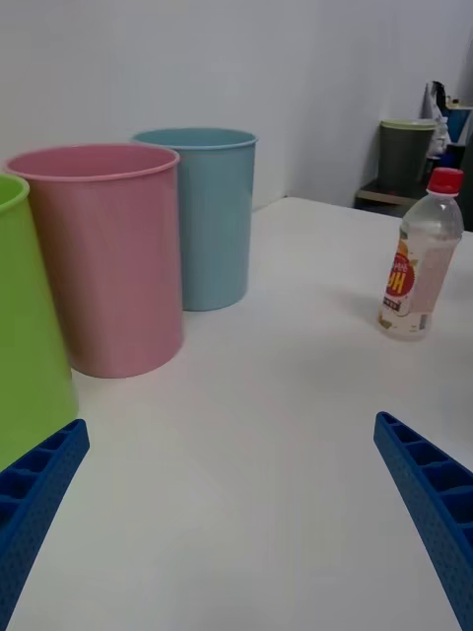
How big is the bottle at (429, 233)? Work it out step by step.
True size ≈ 19.9 cm
Edges: (400, 337), (448, 168)
Size in the image = √((448 − 400)² + (337 − 168)²) = 176 px
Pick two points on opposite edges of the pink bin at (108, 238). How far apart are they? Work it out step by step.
True size ≈ 24.5 cm
Edges: (92, 145), (97, 376)
Size in the image = √((97 − 92)² + (376 − 145)²) = 231 px
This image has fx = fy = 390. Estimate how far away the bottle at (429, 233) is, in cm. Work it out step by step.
Depth = focal length × true size / size in the image = 390 × 19.9 / 176 = 44.1 cm
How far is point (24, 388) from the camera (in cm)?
28.4
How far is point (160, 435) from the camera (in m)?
0.34
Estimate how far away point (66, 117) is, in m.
0.46
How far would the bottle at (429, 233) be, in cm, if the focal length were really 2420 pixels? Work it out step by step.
Depth = focal length × true size / size in the image = 2420 × 19.9 / 176 = 273.6 cm
